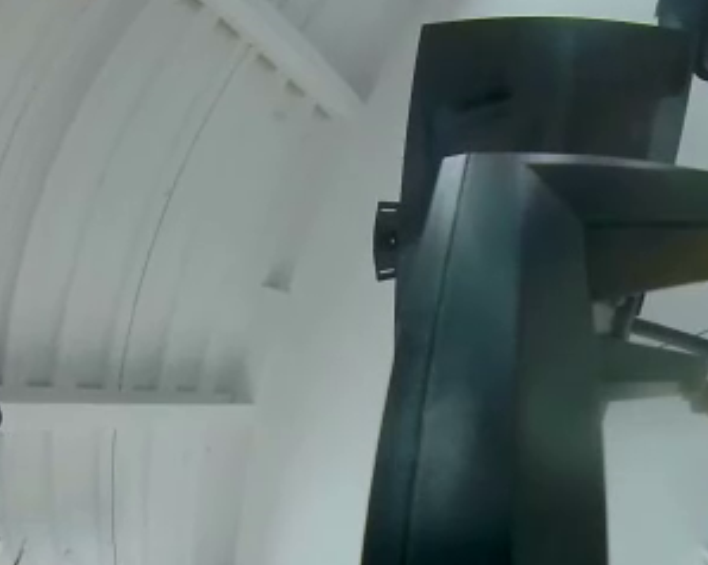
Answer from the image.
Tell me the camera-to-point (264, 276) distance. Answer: 2.08 meters
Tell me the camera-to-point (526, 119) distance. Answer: 0.75 meters
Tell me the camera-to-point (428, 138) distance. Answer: 0.93 meters
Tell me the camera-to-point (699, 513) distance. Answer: 0.58 meters
